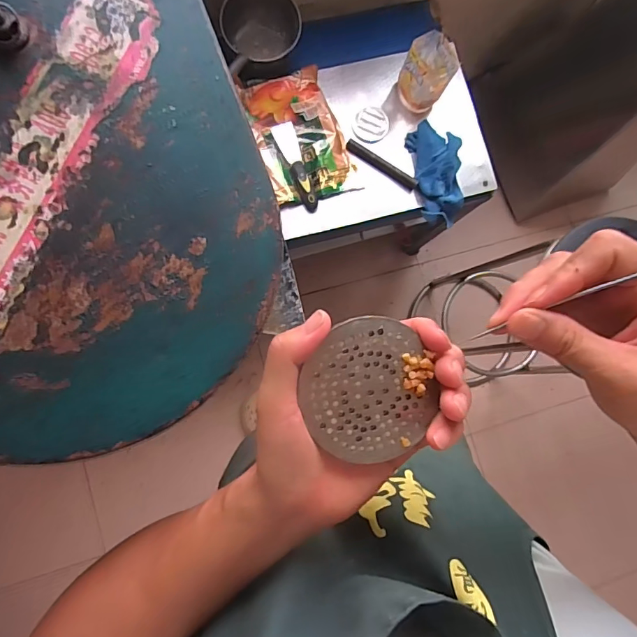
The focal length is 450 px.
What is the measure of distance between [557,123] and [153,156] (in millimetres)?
1466

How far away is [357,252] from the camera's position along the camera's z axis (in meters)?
1.417

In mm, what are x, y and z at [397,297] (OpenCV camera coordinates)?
(274, -72, 1569)

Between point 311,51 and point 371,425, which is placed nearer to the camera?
point 371,425

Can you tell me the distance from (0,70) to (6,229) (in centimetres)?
10.7

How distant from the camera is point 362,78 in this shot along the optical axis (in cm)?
101.5

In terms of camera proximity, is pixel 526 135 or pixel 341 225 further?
pixel 526 135

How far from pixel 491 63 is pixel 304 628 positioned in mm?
1627

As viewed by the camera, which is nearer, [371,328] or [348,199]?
[371,328]

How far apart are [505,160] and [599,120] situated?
32.8 centimetres

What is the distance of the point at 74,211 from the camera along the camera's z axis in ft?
0.978

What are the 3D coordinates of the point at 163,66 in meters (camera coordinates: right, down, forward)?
(-0.110, -0.178, 0.318)

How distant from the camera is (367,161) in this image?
1.009 metres

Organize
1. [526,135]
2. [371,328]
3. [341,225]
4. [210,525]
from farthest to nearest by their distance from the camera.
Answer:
[526,135], [341,225], [210,525], [371,328]

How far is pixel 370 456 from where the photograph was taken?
26.3cm

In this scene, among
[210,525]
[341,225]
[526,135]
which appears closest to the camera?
[210,525]

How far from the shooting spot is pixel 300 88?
3.219ft

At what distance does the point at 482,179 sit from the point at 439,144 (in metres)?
0.138

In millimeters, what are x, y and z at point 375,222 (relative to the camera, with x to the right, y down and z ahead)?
(130, -220, 1031)

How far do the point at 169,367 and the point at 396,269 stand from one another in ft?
4.248

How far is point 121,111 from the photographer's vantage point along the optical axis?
0.310m

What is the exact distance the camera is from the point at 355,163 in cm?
100.4

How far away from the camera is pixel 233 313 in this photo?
0.307 metres
